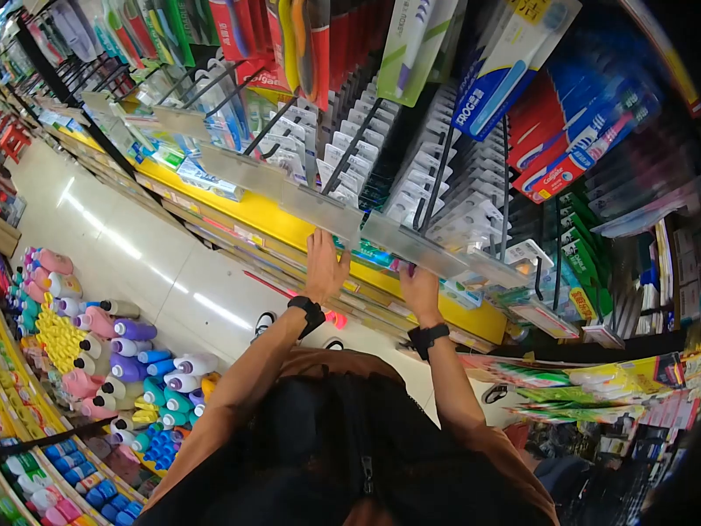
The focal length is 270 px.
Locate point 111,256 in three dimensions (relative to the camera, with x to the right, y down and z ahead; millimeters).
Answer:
(-1373, -32, 1103)

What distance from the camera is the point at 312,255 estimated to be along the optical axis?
52.4 centimetres

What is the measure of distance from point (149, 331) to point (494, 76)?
5.234 ft

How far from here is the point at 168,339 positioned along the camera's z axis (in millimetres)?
1185

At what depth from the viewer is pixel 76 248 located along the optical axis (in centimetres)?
106.7

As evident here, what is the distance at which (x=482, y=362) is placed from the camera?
67.2 cm

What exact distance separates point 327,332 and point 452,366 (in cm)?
94.6

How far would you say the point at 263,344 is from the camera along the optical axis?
36.9 cm

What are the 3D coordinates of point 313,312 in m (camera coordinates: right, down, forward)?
(-0.062, 0.083, 0.447)

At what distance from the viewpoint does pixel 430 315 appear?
473mm

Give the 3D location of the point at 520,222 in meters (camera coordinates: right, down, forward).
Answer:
(0.375, -0.084, 0.501)

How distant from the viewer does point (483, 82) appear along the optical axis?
0.19 m

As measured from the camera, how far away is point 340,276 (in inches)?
19.38

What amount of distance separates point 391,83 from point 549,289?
0.44 metres

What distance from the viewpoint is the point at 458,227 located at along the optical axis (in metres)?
0.37

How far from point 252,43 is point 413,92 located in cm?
19.0
